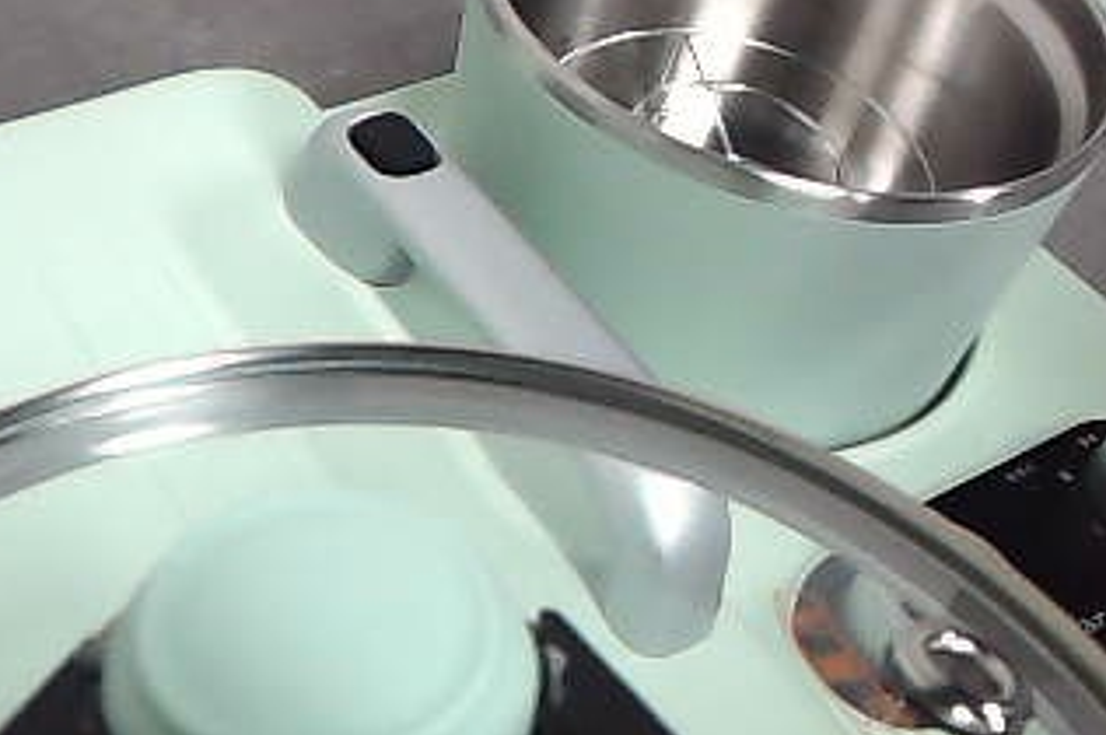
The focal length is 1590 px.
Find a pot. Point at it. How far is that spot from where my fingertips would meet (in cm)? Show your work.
Where the fingertips would meet: pixel (337, 677), depth ~ 12.3 cm
Pot: pixel (782, 92), depth ~ 46.2 cm
Ahead = object depth - fingertip depth = 46.2 - 12.3 = 33.9 cm
Right of the fingertips ~ 13.2 cm
Down from the fingertips ~ -8.9 cm
Straight-line distance = sqrt(ahead**2 + right**2 + down**2) = sqrt(33.9**2 + 13.2**2 + (-8.9)**2) = 37.5 cm
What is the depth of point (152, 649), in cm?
10.8
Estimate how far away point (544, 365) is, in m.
0.200
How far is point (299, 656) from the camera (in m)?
0.107
